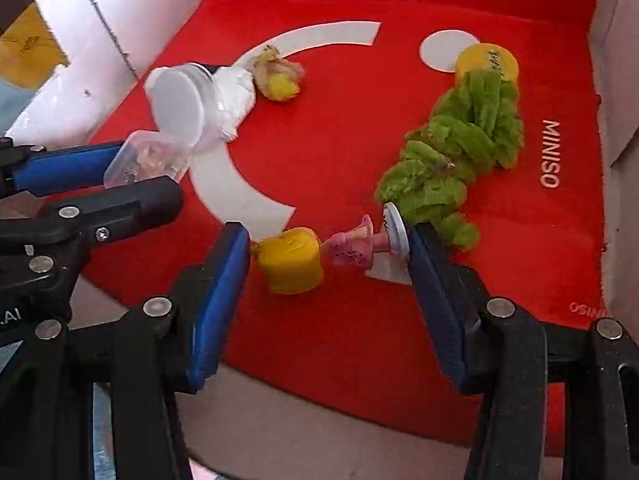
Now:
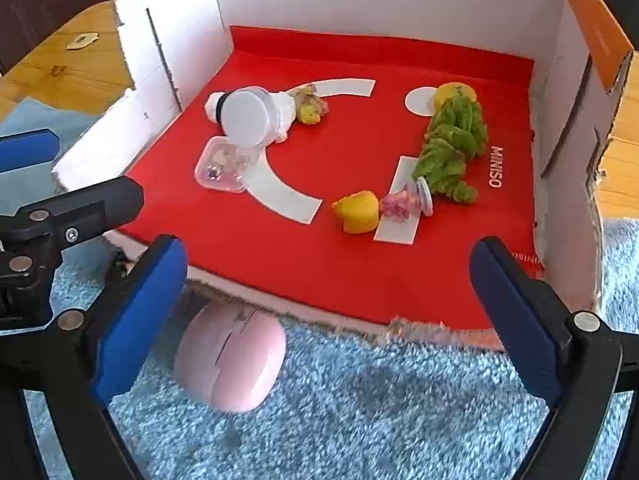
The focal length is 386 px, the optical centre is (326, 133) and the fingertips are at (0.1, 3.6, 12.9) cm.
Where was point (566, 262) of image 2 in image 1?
out of view
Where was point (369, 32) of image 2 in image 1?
out of view
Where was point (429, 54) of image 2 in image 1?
out of view
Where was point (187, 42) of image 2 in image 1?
out of view
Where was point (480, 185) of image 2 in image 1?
[525, 186]
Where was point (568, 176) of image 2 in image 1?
out of view
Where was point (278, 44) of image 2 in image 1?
out of view
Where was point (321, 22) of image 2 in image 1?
out of view
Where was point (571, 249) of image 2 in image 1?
out of view
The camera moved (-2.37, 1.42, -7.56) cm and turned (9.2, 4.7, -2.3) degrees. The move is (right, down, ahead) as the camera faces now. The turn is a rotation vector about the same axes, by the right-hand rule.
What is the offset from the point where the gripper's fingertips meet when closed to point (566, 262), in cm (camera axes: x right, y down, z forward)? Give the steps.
Match in image 1: out of view, so can't triangulate
Estimated depth ≈ 14.3 cm
Right of the camera ≈ 10.9 cm
Down from the camera ≈ 5.8 cm
From the fingertips = (right, down, depth) − fingertips = (10.9, 5.8, 14.3) − (0.1, 3.6, 12.9) = (10.8, 2.2, 1.4) cm
Between the fingers? no
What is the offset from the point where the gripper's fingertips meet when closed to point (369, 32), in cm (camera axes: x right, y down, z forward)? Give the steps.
Match in image 1: out of view, so can't triangulate
Estimated depth ≈ 29.6 cm
Right of the camera ≈ 3.4 cm
Down from the camera ≈ -7.9 cm
From the fingertips = (right, down, depth) − fingertips = (3.4, -7.9, 29.6) − (0.1, 3.6, 12.9) = (3.3, -11.5, 16.7) cm
Between the fingers? no
